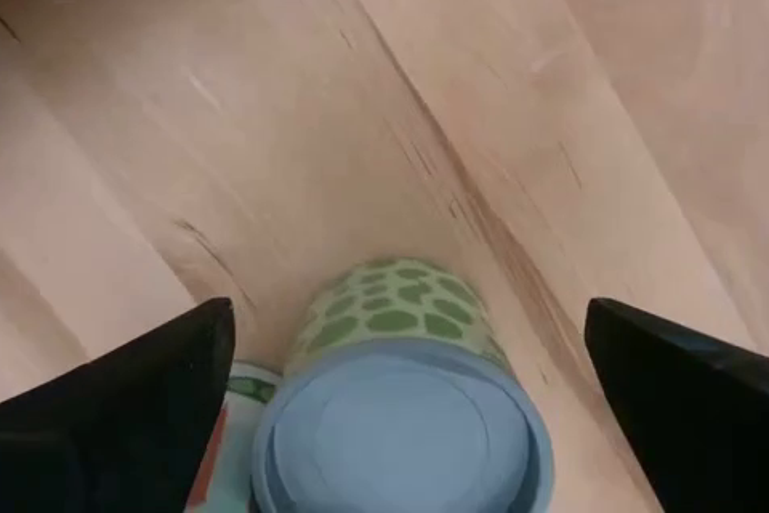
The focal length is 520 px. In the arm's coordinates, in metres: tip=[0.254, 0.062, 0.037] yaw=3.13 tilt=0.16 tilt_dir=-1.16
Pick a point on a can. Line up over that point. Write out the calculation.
Can: pixel (398, 407)
Spot straight below the gripper: (418, 299)
Error right in the picture ≈ -0.004 m
Error up in the picture ≈ -0.024 m
Picture right, in the arm's axes = (cos(yaw), sin(yaw)) = (cos(3.13), sin(3.13)) = (-1.000, 0.012)
Picture up, in the arm's axes = (-sin(yaw), cos(yaw)) = (-0.012, -1.000)
Move = error right · picture right + error up · picture up = -0.004 · (-1.000, 0.012) + (-0.024) · (-0.012, -1.000) = (0.004, 0.024) m
Goal = tip + move = (0.254, 0.062) + (0.004, 0.024) = (0.258, 0.086) m
Distance to move = √(0.004² + 0.024²) = 0.024 m
Lined up before moving (within 0.02 m)? 0.024 ≥ 0.02, so no
